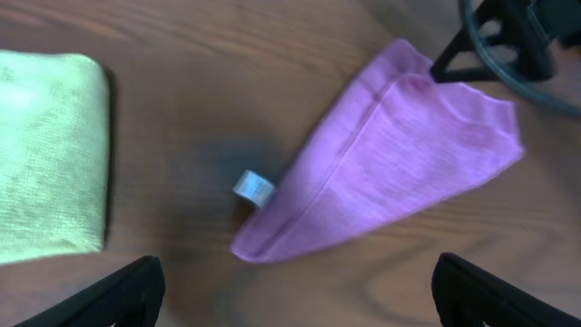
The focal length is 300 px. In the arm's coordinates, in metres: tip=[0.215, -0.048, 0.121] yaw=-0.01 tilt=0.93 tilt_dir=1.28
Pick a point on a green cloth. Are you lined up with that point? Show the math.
Green cloth: at (53, 84)
Where the gripper would land, going straight down: (226, 282)
Gap right in the picture ≈ -0.122 m
Gap up in the picture ≈ 0.107 m
Picture right, in the arm's axes = (cos(yaw), sin(yaw)) = (cos(-0.01), sin(-0.01)) = (1.000, -0.010)
Picture up, in the arm's axes = (-sin(yaw), cos(yaw)) = (0.010, 1.000)
Move = gap right × picture right + gap up × picture up = -0.122 × (1.000, -0.010) + 0.107 × (0.010, 1.000) = (-0.121, 0.108) m
Target = tip + move = (0.215, -0.048) + (-0.121, 0.108) = (0.094, 0.060) m
Length of the move = √((-0.121)² + 0.108²) = 0.162 m
Lined up (within 0.02 m)? 0.162 ≥ 0.02, so no
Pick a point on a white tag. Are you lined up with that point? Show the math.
White tag: at (255, 189)
Where the gripper would land, going straight down: (226, 282)
Gap right in the picture ≈ 0.011 m
Gap up in the picture ≈ 0.063 m
Picture right, in the arm's axes = (cos(yaw), sin(yaw)) = (cos(-0.01), sin(-0.01)) = (1.000, -0.010)
Picture up, in the arm's axes = (-sin(yaw), cos(yaw)) = (0.010, 1.000)
Move = gap right × picture right + gap up × picture up = 0.011 × (1.000, -0.010) + 0.063 × (0.010, 1.000) = (0.012, 0.063) m
Target = tip + move = (0.215, -0.048) + (0.012, 0.063) = (0.227, 0.015) m
Length of the move = √(0.012² + 0.063²) = 0.064 m
Lined up (within 0.02 m)? 0.064 ≥ 0.02, so no
